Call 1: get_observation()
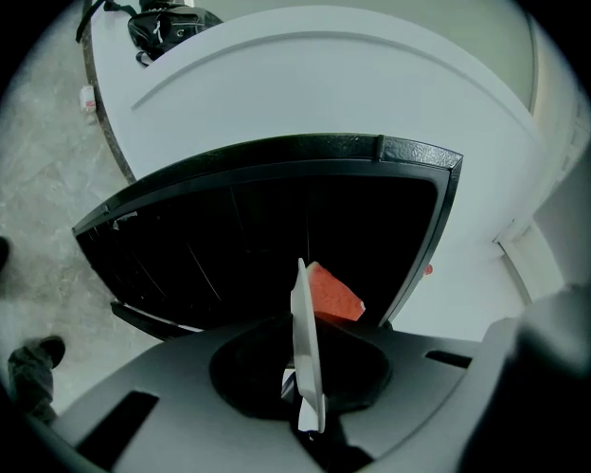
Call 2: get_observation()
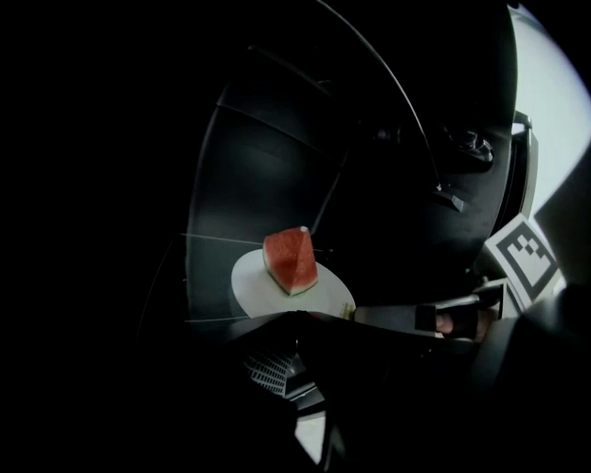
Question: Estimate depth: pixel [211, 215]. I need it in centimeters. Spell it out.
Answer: Twenty-three centimetres.

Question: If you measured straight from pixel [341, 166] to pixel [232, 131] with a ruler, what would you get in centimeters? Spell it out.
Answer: Twenty-five centimetres.

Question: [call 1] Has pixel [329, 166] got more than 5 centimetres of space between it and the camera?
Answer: Yes.

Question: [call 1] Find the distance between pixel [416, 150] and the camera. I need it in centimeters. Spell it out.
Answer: Nine centimetres.

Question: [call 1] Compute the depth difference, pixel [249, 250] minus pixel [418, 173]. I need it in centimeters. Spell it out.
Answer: Forty-four centimetres.

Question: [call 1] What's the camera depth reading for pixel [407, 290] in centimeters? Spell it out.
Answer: Nineteen centimetres.

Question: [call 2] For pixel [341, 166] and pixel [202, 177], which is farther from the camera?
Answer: Pixel [341, 166].

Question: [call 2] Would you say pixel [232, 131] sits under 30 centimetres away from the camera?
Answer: Yes.

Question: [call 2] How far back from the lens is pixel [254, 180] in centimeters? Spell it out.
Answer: Twenty-five centimetres.

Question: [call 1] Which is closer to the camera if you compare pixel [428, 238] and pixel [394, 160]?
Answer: Pixel [394, 160].

